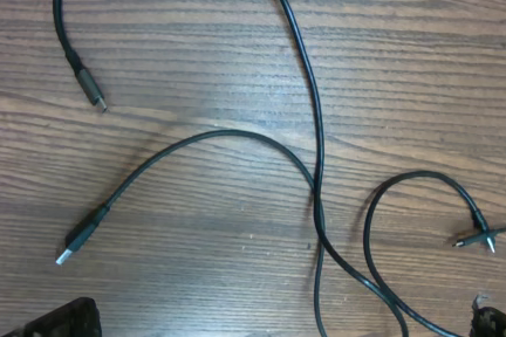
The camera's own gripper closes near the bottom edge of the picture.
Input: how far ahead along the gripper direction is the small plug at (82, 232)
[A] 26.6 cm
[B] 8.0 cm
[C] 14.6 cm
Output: C
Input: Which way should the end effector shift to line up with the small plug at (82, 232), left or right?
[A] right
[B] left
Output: B
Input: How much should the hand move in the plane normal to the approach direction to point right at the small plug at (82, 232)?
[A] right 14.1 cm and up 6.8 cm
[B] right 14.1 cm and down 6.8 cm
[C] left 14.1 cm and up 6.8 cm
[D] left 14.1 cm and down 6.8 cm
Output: D
